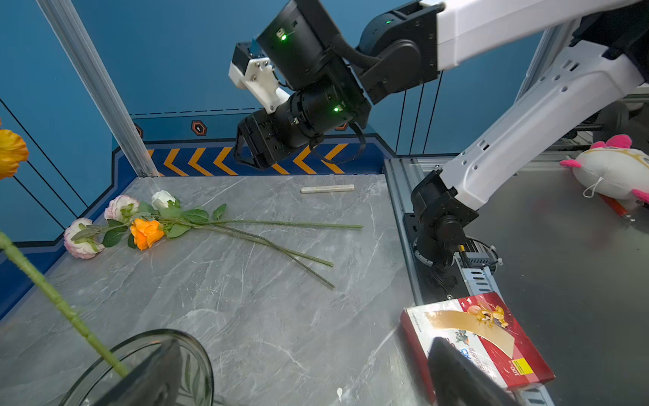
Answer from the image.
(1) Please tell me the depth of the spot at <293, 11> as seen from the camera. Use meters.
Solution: about 0.229 m
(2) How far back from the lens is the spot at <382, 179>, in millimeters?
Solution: about 664 mm
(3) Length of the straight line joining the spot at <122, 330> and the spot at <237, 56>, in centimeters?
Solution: about 43.8 cm
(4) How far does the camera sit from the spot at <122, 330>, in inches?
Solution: about 15.3 in
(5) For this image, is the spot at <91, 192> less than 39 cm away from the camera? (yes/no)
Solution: no
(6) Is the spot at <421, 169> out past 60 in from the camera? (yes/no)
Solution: no
